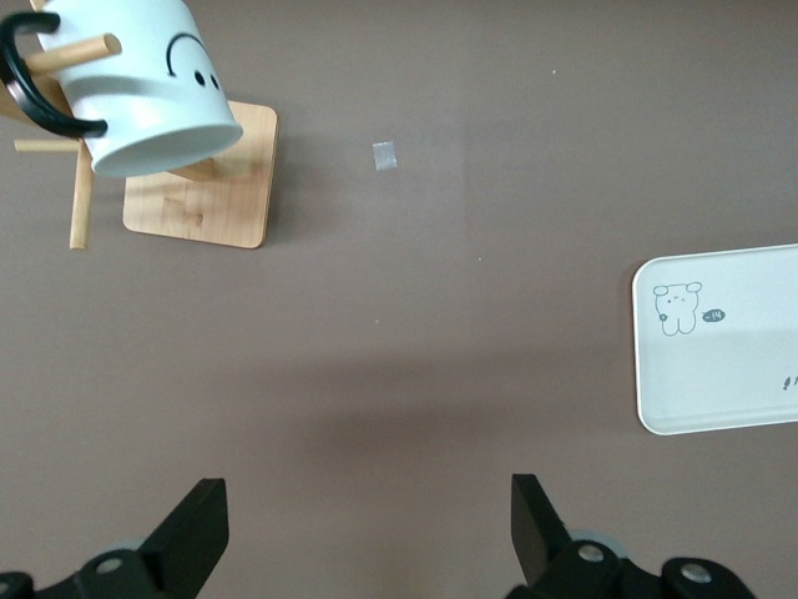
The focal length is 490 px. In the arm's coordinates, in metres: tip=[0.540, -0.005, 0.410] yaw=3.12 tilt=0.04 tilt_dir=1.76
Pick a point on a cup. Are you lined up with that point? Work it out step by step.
Cup: at (139, 89)
Where the gripper would land: (391, 315)
Gap right in the image: about -0.132 m
Gap up in the image: about 0.170 m
Image right, in the arm's axes = (cos(yaw), sin(yaw)) = (cos(3.12), sin(3.12)) = (-1.000, 0.022)
Image up, in the arm's axes = (-sin(yaw), cos(yaw)) = (-0.022, -1.000)
Move = gap right * image right + gap up * image up = -0.132 * (-1.000, 0.022) + 0.170 * (-0.022, -1.000) = (0.128, -0.173) m
Target = tip + move = (0.540, -0.005) + (0.128, -0.173) = (0.668, -0.178) m
Length of the move = sqrt(0.128^2 + (-0.173)^2) = 0.215 m
Lined up (within 0.02 m)? 0.215 >= 0.02, so no
